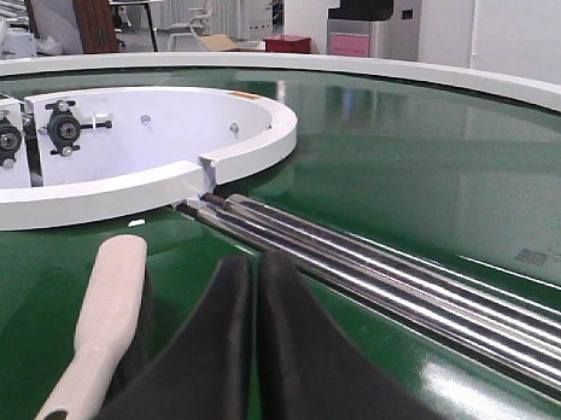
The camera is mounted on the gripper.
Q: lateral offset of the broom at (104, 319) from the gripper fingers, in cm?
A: Approximately 8.7 centimetres left.
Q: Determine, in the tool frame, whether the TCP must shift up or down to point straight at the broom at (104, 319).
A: The gripper should go down.
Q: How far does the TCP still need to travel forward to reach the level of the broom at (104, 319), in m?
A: I'd say 0.201 metres.
